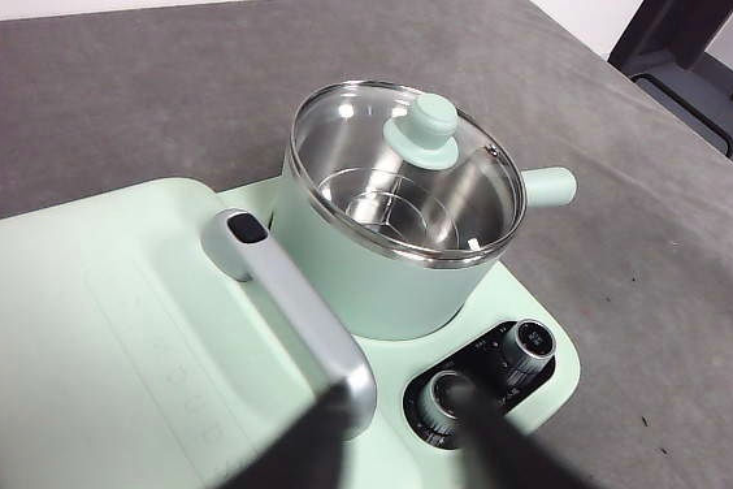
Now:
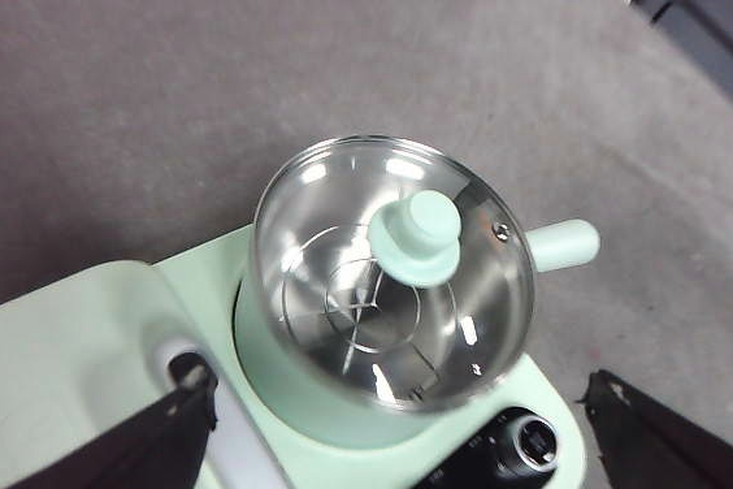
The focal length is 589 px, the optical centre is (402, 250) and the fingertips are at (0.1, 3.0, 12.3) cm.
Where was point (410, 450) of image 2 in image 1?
[424, 344]
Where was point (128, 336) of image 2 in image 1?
[187, 224]
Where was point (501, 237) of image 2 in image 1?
[492, 153]
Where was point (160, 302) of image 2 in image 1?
[212, 204]
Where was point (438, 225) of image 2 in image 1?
[441, 112]
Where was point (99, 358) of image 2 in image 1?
[165, 235]
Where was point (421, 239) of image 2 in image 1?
[429, 124]
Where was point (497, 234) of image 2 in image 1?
[489, 151]
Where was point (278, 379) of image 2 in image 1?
[314, 253]
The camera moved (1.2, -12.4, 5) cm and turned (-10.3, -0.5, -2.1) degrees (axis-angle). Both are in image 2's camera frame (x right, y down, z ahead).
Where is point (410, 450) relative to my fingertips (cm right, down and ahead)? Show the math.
In image 1: (424, 344)
Lens distortion: small
With the camera's turn undone = (424, 344) rotated by (10.3, 0.5, 2.1) degrees = (427, 238)
Disparity in y = 238 − 450 = -212 px
Pixels from centre = 238 − 250 = -12 px
Depth = (focal length × move down − pixels from centre × move ahead) ÷ disparity = (589 × (-12.4) − (-12) × 5) ÷ (-212) = (-7303.6 − (-60)) ÷ (-212) = -7243.6 ÷ (-212) = 34.2 cm
Right of the camera = (x − centre x) × depth ÷ focal length = (410 − 402) × 34.2 ÷ 589 = 0.5 cm
Down from the camera = (y − centre y) × depth ÷ focal length = (450 − 250) × 34.2 ÷ 589 = 11.6 cm
From the fingertips = (right, down, depth) − fingertips = (0.5, 11.6, 34.2) − (0.1, 3.0, 12.3) = (0.4, 8.6, 21.9) cm
Between the fingers? no
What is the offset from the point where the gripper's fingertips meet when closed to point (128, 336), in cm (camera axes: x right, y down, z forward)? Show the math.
In image 1: (187, 224)
Lens distortion: small
With the camera's turn undone = (187, 224) rotated by (10.3, 0.5, 2.1) degrees = (190, 108)
Disparity in y = 108 − 336 = -228 px
Pixels from centre = 108 − 250 = -142 px
Depth = (focal length × move down − pixels from centre × move ahead) ÷ disparity = (589 × (-12.4) − (-142) × 5) ÷ (-228) = (-7303.6 − (-710)) ÷ (-228) = -6593.6 ÷ (-228) = 28.9 cm
Right of the camera = (x − centre x) × depth ÷ focal length = (128 − 402) × 28.9 ÷ 589 = -13.4 cm
Down from the camera = (y − centre y) × depth ÷ focal length = (336 − 250) × 28.9 ÷ 589 = 4.2 cm
From the fingertips = (right, down, depth) − fingertips = (-13.4, 4.2, 28.9) − (0.1, 3.0, 12.3) = (-13.5, 1.2, 16.6) cm
Between the fingers? no
